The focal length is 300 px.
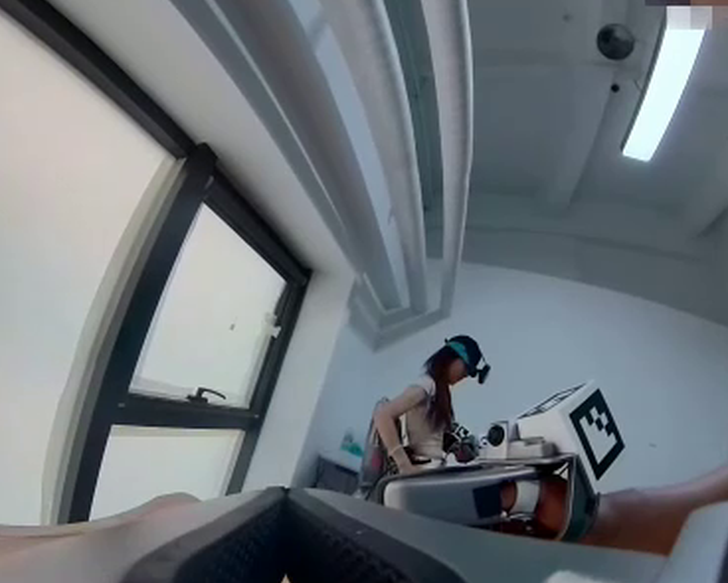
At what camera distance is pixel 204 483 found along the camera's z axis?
3.654ft

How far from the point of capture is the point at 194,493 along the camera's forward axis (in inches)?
41.20

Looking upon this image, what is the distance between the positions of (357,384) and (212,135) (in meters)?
1.934

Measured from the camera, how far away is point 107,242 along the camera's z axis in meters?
0.681

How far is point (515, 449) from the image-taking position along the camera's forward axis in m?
0.208

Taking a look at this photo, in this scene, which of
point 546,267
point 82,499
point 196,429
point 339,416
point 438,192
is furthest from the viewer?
point 438,192

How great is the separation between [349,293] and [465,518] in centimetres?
149.8

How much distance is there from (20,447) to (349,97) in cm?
147.1

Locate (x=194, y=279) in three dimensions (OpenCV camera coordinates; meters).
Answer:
(-0.628, -0.064, 1.013)

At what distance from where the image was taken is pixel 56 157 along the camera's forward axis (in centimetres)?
50.4

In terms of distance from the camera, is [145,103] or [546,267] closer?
[145,103]

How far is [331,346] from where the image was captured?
5.040 ft

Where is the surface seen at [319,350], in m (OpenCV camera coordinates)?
(-0.227, 0.309, 1.540)

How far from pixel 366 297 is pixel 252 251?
1.004 meters

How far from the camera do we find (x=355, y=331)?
1982 mm

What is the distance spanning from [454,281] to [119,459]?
2.007 meters

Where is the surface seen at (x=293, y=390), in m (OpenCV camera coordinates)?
(-0.356, 0.518, 1.477)

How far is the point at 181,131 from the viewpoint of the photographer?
0.827 meters

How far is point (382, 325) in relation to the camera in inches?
103.78

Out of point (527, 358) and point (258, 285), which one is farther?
point (527, 358)

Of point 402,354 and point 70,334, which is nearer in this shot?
point 70,334

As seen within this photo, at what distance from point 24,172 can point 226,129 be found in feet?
1.917

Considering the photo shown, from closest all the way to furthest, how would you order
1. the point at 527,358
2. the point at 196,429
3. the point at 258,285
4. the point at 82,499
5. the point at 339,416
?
the point at 82,499 < the point at 196,429 < the point at 258,285 < the point at 339,416 < the point at 527,358
